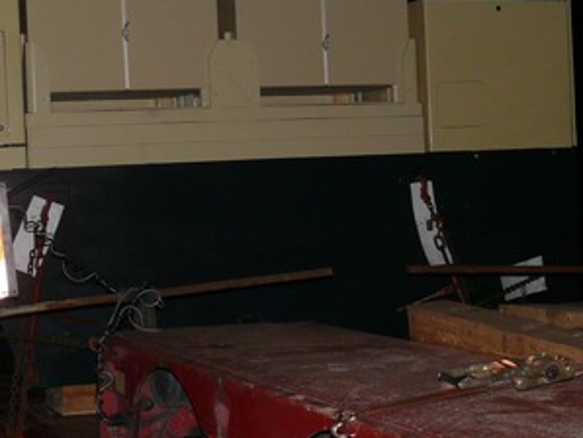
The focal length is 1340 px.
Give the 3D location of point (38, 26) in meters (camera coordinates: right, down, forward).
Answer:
(-1.33, -1.01, 6.95)

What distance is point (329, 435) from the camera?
4257 mm

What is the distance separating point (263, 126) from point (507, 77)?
154 centimetres

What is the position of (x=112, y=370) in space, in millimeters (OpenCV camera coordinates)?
(-836, 709, 6231)

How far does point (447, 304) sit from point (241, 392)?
1627 millimetres

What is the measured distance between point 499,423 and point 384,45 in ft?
14.1

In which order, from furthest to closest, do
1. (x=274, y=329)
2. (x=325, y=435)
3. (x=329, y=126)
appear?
(x=329, y=126) > (x=274, y=329) > (x=325, y=435)

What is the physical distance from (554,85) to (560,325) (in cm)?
301

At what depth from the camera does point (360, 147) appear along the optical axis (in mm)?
7490

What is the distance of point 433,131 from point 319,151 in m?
0.68

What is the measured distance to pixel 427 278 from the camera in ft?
25.2

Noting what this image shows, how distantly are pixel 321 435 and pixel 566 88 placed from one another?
423cm

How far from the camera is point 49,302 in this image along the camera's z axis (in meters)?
6.64

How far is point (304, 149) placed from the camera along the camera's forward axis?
7.37m

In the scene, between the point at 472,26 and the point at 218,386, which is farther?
the point at 472,26

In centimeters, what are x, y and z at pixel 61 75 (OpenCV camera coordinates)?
(-121, -76, 702)

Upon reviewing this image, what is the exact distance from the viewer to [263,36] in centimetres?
738

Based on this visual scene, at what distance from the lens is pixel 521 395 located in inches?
158

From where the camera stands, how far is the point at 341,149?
745 cm

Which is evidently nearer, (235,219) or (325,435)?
(325,435)

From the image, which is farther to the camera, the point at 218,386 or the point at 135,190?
the point at 135,190

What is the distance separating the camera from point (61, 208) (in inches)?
271

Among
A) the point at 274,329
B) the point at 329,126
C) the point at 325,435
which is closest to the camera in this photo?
the point at 325,435
